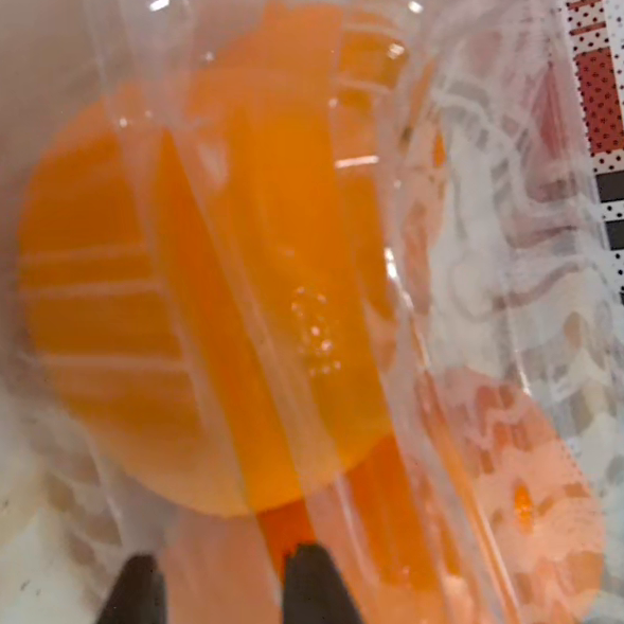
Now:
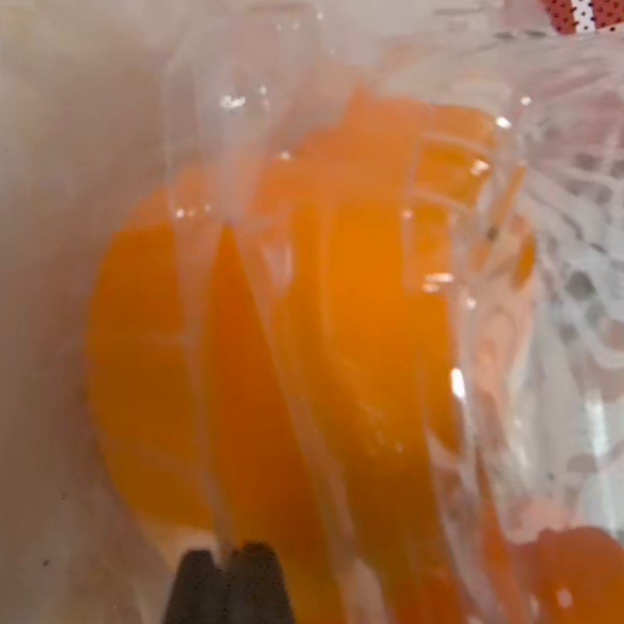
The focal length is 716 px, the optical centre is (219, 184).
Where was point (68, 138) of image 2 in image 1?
out of view
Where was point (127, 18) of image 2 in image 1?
out of view
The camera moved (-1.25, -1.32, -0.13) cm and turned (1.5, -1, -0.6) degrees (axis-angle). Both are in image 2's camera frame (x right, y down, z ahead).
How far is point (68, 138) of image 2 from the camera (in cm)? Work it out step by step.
In image 1: out of view, so can't triangulate
Depth ≈ 14.8 cm
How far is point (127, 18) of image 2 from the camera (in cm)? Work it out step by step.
In image 1: out of view, so can't triangulate
Depth ≈ 16.9 cm
